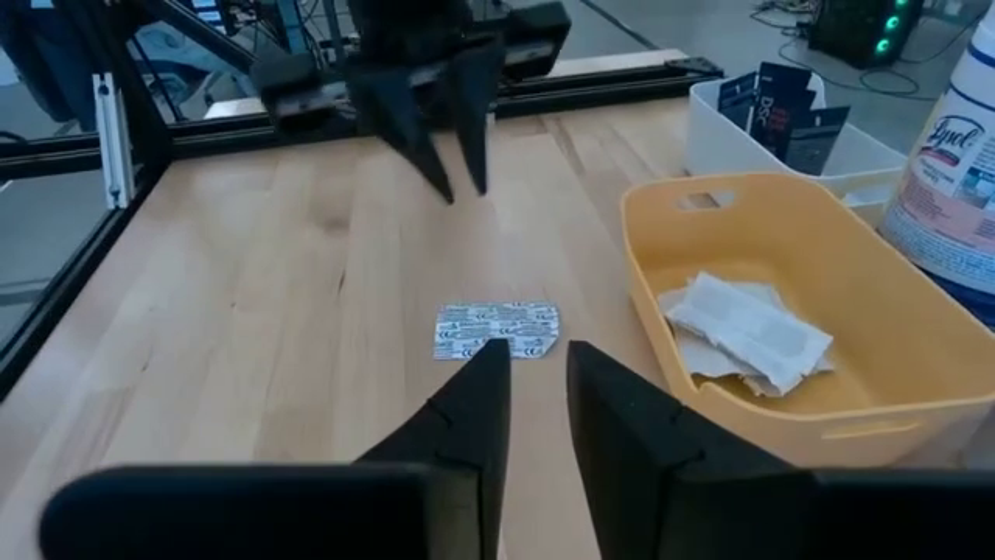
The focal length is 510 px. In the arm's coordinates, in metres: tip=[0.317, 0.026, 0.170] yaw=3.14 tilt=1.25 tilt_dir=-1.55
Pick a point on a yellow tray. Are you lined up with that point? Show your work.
Yellow tray: at (910, 383)
Spot straight below the gripper: below the image
Offset right in the image ~ 0.216 m
Offset up in the image ~ 0.111 m
Image right, in the arm's axes = (cos(yaw), sin(yaw)) = (cos(3.14), sin(3.14)) = (-1.000, 0.002)
Image up, in the arm's axes = (-sin(yaw), cos(yaw)) = (-0.002, -1.000)
Move = offset right * image right + offset up * image up = 0.216 * (-1.000, 0.002) + 0.111 * (-0.002, -1.000) = (-0.216, -0.111) m
Goal = tip + move = (0.317, 0.026) + (-0.216, -0.111) = (0.101, -0.085) m
Distance to move = sqrt((-0.216)**2 + (-0.111)**2) = 0.243 m
Lined up (within 0.02 m)? 0.243 >= 0.02, so no
